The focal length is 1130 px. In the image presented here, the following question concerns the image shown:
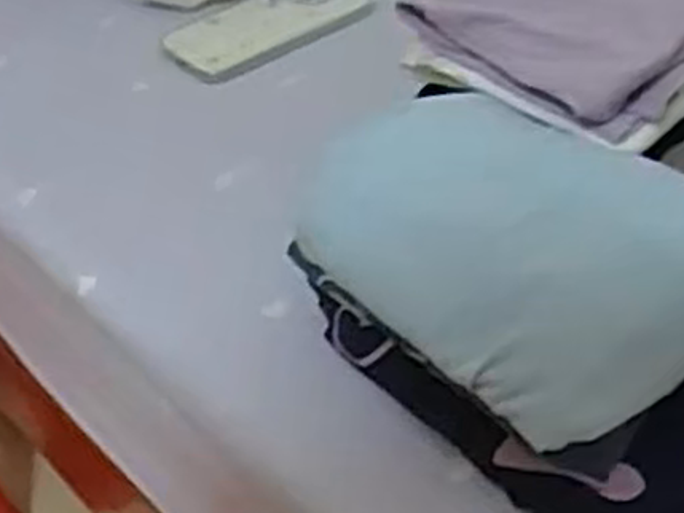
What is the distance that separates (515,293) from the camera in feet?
1.574

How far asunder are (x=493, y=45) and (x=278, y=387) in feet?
0.701

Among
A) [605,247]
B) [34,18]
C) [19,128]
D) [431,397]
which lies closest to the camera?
[605,247]

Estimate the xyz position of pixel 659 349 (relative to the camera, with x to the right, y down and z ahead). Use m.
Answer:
(0.131, 0.039, 0.456)

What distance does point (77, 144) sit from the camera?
0.752 m

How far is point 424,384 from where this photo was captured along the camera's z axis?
1.767 feet

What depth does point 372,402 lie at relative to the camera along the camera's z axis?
569 mm

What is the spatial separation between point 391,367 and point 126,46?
380 mm

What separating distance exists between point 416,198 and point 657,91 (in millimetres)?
130

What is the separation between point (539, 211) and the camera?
0.499 metres

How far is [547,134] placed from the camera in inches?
20.95

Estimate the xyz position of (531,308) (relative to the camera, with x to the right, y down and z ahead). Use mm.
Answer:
(80, 22, 472)

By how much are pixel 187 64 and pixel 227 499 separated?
31.6 centimetres

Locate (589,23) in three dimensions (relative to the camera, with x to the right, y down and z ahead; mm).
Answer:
(124, -117, 560)

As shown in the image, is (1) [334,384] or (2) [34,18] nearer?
(1) [334,384]

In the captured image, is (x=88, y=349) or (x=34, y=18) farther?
(x=34, y=18)

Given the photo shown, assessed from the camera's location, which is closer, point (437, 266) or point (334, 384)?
point (437, 266)

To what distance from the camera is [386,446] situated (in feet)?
1.813

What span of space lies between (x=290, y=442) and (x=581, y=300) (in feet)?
0.619

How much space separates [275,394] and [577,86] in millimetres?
226

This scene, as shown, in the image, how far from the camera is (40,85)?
2.687 ft

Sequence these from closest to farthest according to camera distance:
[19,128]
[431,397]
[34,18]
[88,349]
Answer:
[431,397] < [88,349] < [19,128] < [34,18]

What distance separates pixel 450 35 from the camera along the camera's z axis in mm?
601
